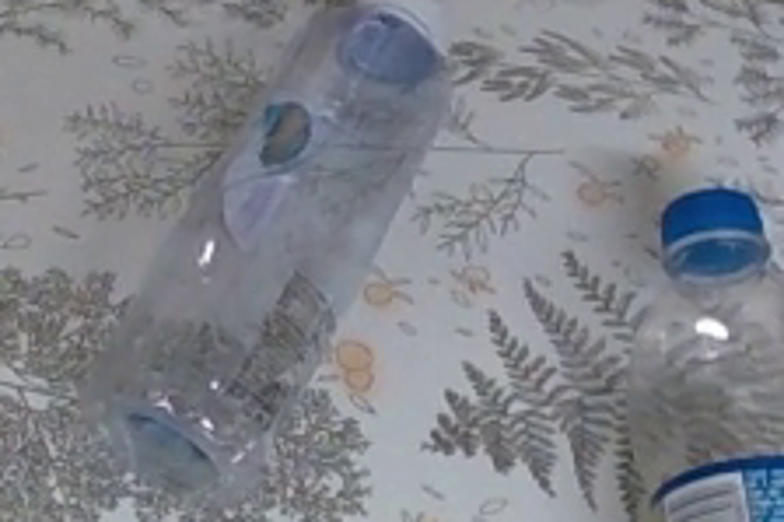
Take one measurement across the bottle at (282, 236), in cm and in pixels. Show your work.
Physical span ≈ 5.9 cm
Edge pixels: (198, 193), (362, 278)
Span in pixels = √((362 - 198)² + (278 - 193)²) = 185 px
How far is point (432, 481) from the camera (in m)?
0.396
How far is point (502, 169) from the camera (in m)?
0.466
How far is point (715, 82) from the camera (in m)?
0.501
